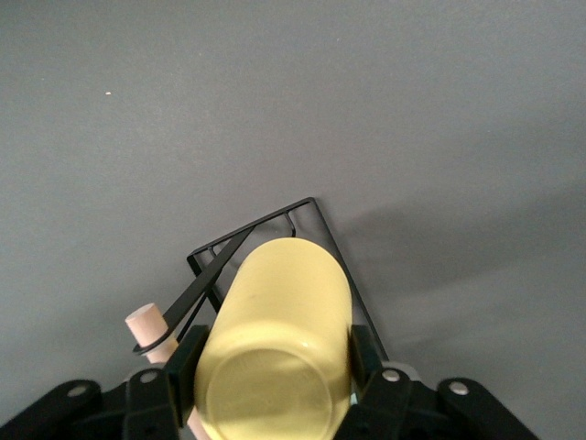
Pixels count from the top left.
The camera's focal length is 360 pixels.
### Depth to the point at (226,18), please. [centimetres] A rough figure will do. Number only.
28

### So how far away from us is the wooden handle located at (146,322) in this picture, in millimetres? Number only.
155

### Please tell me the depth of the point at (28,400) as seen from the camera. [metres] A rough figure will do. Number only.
0.41

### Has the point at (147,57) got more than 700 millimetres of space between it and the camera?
no

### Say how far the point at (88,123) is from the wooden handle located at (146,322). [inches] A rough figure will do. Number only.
10

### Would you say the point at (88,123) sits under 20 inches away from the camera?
yes

